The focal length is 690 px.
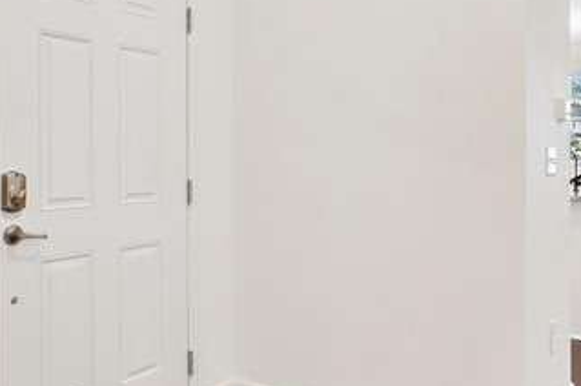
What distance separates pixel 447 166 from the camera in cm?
274

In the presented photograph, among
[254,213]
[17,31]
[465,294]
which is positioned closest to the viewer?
[17,31]

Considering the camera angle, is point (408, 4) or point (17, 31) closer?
point (17, 31)

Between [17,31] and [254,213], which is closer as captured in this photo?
[17,31]

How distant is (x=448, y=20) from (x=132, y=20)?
1264 millimetres

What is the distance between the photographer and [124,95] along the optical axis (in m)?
2.71

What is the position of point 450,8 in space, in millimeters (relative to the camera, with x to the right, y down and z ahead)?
(639, -737, 2684)

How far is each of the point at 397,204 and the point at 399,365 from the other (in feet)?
2.20

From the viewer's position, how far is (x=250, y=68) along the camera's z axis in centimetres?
326

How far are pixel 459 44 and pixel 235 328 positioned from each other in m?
1.70

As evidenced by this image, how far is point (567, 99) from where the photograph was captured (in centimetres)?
313

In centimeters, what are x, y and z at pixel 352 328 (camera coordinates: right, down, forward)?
(27, 59, 303)

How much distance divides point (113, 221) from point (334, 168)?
971mm

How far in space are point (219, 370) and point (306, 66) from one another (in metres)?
1.48

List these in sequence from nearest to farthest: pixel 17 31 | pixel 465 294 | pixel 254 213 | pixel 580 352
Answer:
pixel 17 31
pixel 465 294
pixel 254 213
pixel 580 352

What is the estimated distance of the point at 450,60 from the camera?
2699mm

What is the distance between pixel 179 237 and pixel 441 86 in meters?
1.29

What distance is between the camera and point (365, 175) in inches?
116

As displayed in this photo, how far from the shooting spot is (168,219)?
116 inches

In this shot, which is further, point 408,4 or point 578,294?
point 578,294

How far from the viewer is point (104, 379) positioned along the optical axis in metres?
2.70

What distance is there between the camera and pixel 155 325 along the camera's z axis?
2923 millimetres

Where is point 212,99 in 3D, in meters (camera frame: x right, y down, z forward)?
(-0.37, -0.44, 3.20)
